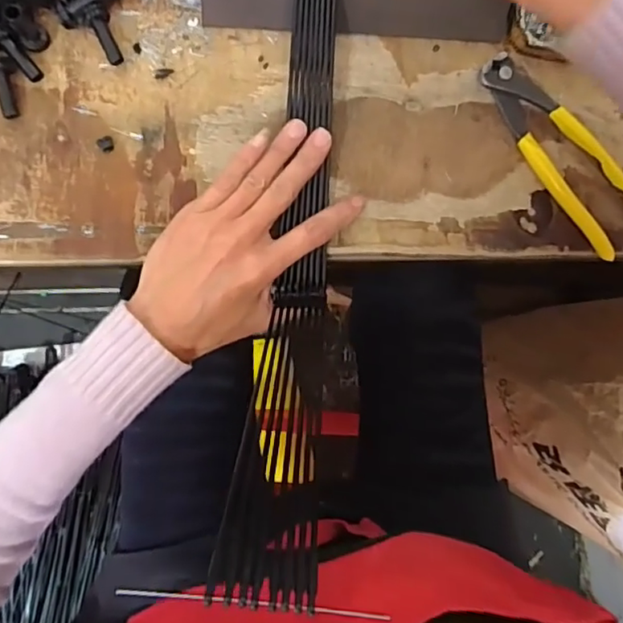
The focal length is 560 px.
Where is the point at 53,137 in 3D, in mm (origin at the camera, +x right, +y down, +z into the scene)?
(-174, -118, 376)

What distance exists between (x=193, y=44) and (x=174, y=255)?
6.06 inches

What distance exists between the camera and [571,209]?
0.40 meters

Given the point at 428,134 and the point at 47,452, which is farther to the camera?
the point at 428,134

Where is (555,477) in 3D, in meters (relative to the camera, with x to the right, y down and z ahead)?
(0.325, 0.219, 0.759)

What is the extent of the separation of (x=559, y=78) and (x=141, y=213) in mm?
320

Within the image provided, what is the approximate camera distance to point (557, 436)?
2.279ft

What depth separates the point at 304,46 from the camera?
36.8cm

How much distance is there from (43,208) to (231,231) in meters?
0.13

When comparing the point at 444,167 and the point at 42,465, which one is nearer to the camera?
the point at 42,465

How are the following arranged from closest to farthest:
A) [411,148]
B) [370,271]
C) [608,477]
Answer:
[411,148]
[370,271]
[608,477]

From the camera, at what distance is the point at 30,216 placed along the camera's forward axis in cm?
37.4

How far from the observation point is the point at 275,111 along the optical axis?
0.39 meters

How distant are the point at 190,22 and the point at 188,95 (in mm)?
53

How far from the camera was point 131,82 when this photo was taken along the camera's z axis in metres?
0.38

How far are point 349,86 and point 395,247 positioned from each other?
0.12 metres

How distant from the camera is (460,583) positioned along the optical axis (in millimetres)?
275

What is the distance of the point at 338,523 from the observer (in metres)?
0.48

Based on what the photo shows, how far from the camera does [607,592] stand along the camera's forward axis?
1104mm

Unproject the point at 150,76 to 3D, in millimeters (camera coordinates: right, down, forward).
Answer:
(-112, -164, 381)

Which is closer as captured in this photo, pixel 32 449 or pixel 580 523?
pixel 32 449

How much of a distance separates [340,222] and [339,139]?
6.6 centimetres

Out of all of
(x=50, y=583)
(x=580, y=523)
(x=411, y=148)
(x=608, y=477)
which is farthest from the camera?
(x=50, y=583)
